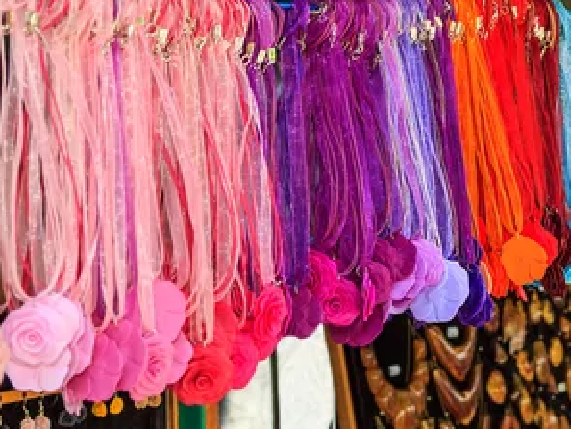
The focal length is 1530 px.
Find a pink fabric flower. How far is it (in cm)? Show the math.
Location: (43, 343)
Opposite edges: (27, 389), (56, 295)
Size in pixels = √((56 − 27)² + (389 − 295)²) = 98 px
Physical size ≈ 6.2 cm
Distance = focal length × physical size ÷ size in pixels = 1530 × 6.2 ÷ 98 = 96.8 cm
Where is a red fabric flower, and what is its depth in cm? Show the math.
Location: (268, 320)
Opposite edges: (262, 358), (273, 285)
Size in pixels = √((273 − 262)² + (358 − 285)²) = 74 px
Physical size ≈ 5.3 cm
Distance = focal length × physical size ÷ size in pixels = 1530 × 5.3 ÷ 74 = 109.6 cm
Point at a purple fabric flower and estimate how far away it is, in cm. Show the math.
Location: (370, 306)
Opposite edges: (352, 345), (385, 266)
Size in pixels = √((385 − 352)² + (345 − 266)²) = 86 px
Physical size ≈ 6.4 cm
Distance = focal length × physical size ÷ size in pixels = 1530 × 6.4 ÷ 86 = 113.9 cm
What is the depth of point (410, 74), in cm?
122.0
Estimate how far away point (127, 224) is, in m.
1.04
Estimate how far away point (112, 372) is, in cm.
99.9
